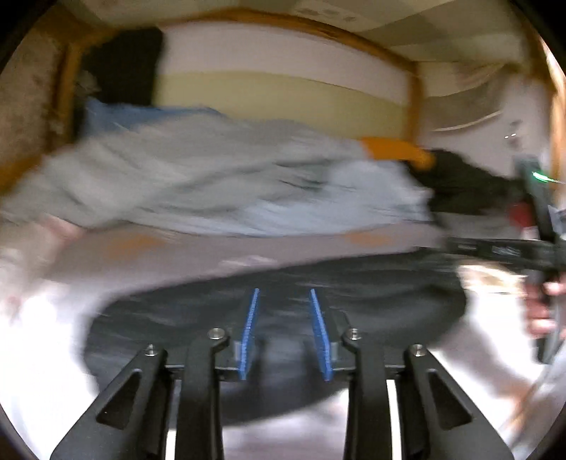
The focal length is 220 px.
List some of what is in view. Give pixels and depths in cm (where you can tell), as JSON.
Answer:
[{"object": "crumpled light blue duvet", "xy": [219, 191], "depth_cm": 56.1}, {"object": "dark padded jacket", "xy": [371, 304]}]

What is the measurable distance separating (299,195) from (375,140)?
0.672 metres

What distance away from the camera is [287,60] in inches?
31.94

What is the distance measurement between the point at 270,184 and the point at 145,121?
0.626 m

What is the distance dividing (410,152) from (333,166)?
24.42 inches

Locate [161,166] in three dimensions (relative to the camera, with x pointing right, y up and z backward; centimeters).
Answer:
(-31.5, 18.4, -49.0)

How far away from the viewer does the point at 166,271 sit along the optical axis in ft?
1.154

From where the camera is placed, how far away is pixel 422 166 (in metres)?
0.883

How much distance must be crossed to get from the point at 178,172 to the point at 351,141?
709 millimetres

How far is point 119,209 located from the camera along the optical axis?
1.498 ft

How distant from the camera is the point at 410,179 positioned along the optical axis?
0.836 metres

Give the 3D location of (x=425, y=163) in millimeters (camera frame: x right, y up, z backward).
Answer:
(729, 368, -884)

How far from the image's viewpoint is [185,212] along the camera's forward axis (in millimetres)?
518

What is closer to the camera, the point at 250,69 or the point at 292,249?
the point at 292,249

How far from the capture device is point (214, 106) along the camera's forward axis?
82.8 cm

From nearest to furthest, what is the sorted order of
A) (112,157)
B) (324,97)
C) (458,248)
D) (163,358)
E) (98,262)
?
(163,358), (458,248), (98,262), (112,157), (324,97)

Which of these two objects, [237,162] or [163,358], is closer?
[163,358]

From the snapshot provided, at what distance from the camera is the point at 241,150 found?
1.955ft
